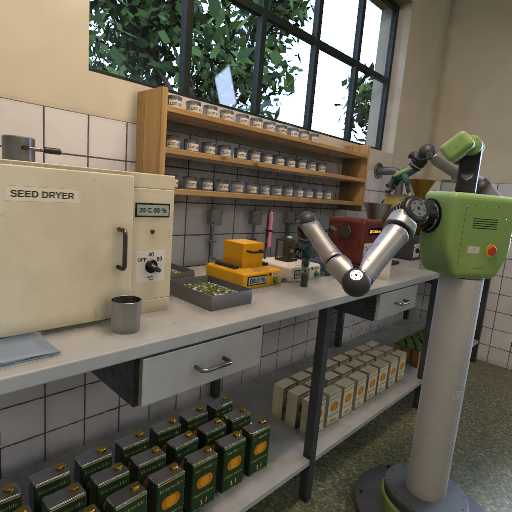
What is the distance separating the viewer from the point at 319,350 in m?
1.57

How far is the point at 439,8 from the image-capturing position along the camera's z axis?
3.27m

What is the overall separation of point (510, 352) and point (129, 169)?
10.763 feet

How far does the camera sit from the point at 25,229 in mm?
876

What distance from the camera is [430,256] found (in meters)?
1.46

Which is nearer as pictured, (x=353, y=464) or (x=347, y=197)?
(x=353, y=464)

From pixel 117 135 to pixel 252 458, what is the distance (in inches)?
52.49

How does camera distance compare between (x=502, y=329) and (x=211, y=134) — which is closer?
(x=211, y=134)

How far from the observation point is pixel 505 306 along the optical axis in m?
3.25

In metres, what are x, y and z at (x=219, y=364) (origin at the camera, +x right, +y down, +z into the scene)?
(-0.100, 0.296, 1.083)

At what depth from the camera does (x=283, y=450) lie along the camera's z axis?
1690mm

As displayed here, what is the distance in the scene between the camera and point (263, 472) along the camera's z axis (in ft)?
5.08

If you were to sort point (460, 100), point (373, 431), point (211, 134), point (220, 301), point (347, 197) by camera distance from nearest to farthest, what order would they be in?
point (220, 301)
point (211, 134)
point (373, 431)
point (347, 197)
point (460, 100)

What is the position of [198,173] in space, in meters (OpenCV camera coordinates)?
(-0.264, -0.378, 1.821)

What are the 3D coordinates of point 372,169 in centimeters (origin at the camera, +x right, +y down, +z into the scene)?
(86.4, -64.1, 294.4)

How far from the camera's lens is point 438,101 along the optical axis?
3529mm

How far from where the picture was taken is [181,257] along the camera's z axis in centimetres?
183.4

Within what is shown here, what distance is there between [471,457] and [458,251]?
1.34 meters

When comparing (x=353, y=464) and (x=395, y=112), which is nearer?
(x=353, y=464)

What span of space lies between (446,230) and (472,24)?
114.51 inches

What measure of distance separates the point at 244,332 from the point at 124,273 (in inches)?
15.22

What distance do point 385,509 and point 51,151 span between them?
1.77 m

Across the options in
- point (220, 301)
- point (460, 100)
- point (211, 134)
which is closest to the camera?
point (220, 301)
